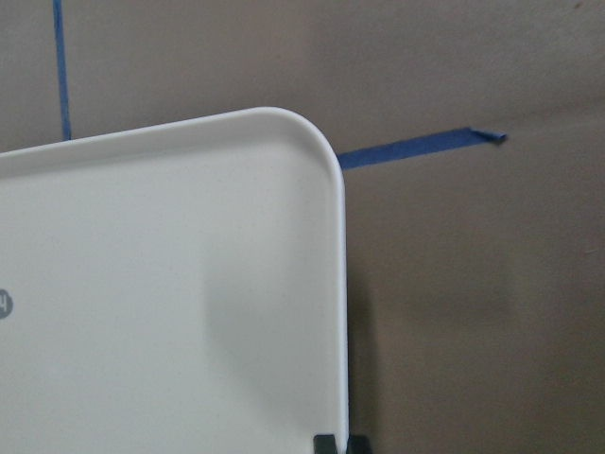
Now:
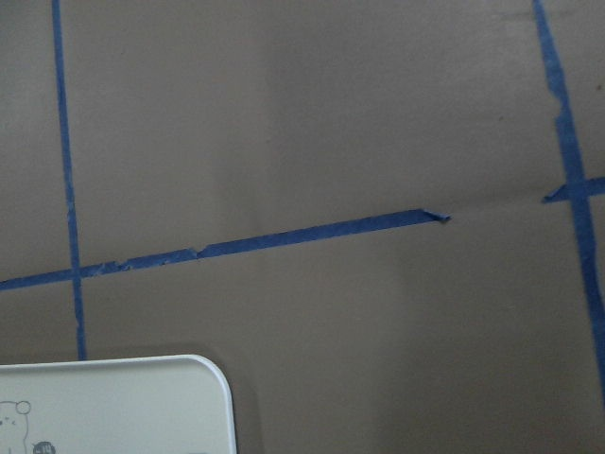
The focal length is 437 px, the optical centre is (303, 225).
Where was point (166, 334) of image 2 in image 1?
hidden
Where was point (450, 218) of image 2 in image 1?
[506, 136]
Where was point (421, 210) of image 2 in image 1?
[467, 129]
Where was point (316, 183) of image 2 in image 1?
[338, 101]
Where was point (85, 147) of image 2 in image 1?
[83, 73]
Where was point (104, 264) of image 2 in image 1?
hidden
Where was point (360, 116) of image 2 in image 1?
[396, 13]
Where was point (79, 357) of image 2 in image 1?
hidden
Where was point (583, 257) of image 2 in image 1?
out of view
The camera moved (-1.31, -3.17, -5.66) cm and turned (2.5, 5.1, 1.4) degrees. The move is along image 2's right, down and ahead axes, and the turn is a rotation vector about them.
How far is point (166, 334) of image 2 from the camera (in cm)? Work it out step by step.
Same point in image 1: hidden, so can't triangulate
Depth by eye ≈ 35.5 cm
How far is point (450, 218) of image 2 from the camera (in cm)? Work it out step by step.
Same point in image 1: (506, 136)
Lens distortion: small
Corrected for the turn = (506, 136) rotated by (-2.5, -5.1, -1.4) degrees = (457, 154)
Disparity in y = 154 - 218 = -64 px
Pixels from centre = 154 - 225 = -71 px
Depth = (focal length * move down - pixels from centre * move ahead) / disparity = (437 * (-3.17) - (-71) * (-5.66)) / (-64) = (-1385.29 - 401.86) / (-64) = -1787.15 / (-64) = 27.9 cm
